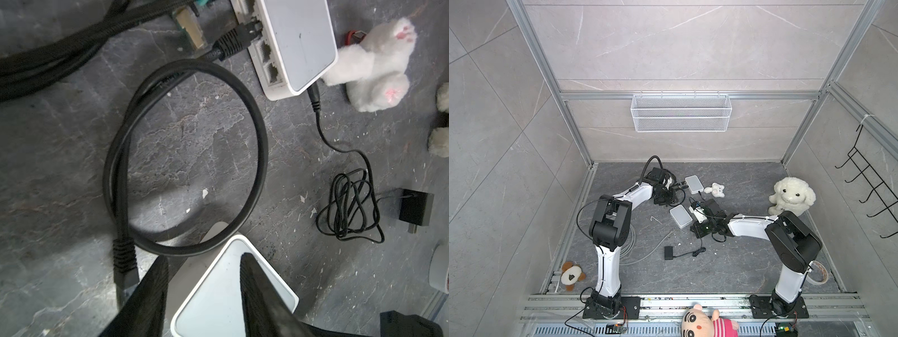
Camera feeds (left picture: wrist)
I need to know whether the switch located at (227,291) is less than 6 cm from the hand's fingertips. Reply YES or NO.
YES
